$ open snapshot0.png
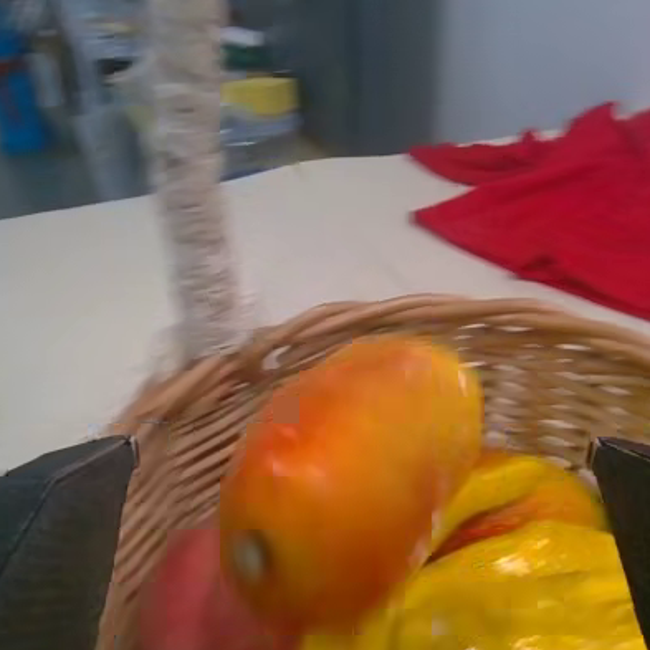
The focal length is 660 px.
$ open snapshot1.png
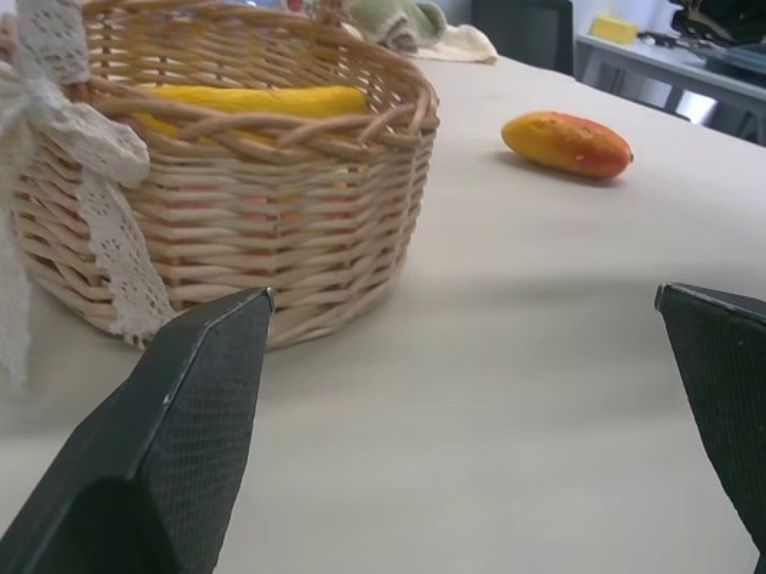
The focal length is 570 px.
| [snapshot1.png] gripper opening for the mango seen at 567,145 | 1.8 inches |
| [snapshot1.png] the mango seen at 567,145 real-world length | 4.3 inches |
